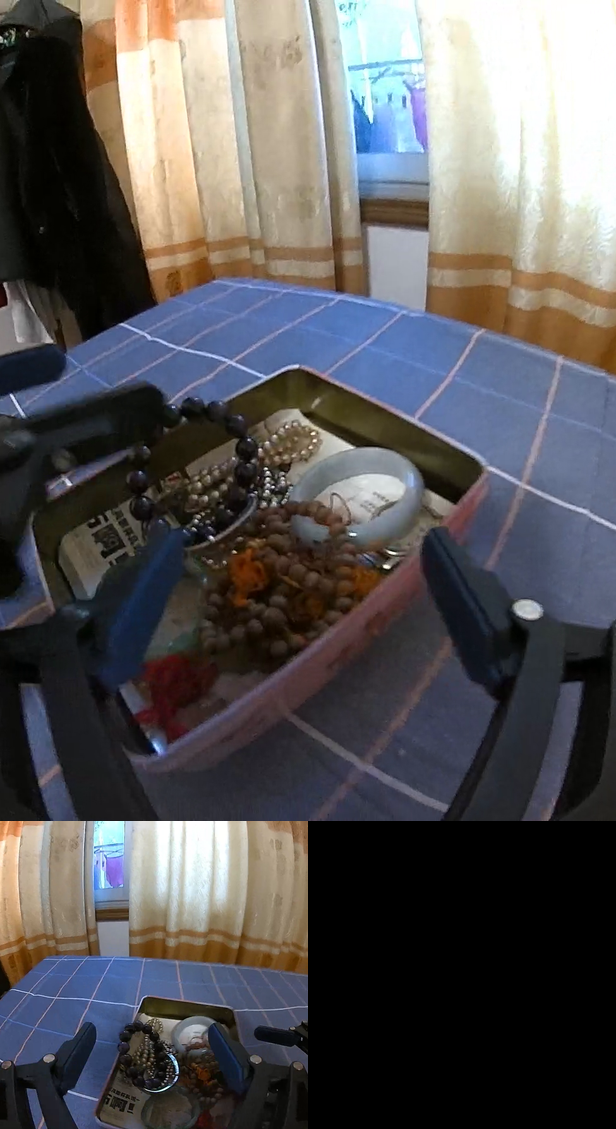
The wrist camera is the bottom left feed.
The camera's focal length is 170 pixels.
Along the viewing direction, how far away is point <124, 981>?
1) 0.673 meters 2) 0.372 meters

2

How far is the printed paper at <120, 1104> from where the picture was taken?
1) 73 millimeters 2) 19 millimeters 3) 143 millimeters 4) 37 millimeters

3

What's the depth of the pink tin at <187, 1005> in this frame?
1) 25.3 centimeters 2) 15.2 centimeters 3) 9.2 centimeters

1

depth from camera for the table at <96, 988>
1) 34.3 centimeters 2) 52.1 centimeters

1

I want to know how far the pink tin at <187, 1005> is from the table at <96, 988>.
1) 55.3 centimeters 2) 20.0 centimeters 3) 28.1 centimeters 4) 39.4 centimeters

2

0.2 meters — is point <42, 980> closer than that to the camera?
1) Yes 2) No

2

